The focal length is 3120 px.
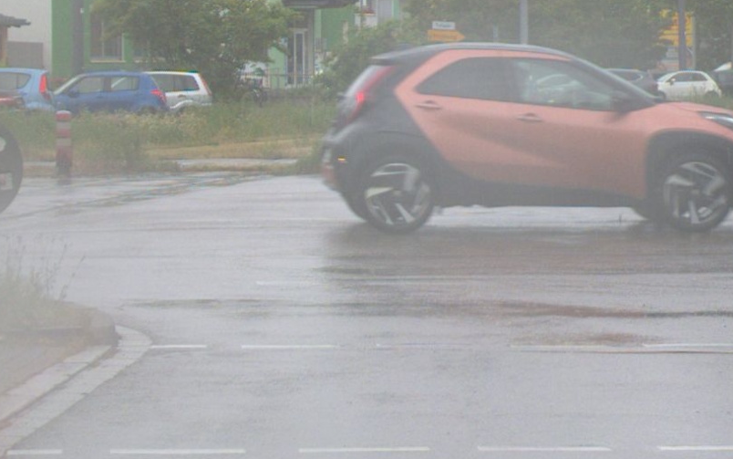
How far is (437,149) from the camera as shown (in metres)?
25.2

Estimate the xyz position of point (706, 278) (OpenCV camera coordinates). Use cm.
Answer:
(226, 32, 2072)

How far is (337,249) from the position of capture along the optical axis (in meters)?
23.6

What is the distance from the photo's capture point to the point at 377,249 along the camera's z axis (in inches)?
931

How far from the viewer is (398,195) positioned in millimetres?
25197

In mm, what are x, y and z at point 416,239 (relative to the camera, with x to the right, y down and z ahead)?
(390, 75, 24525)

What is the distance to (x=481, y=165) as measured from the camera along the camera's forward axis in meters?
25.2

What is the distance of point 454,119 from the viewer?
82.7 ft

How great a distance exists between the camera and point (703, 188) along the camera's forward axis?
25.4m

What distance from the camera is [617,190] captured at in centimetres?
2549

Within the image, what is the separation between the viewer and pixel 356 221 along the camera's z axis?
82.3ft
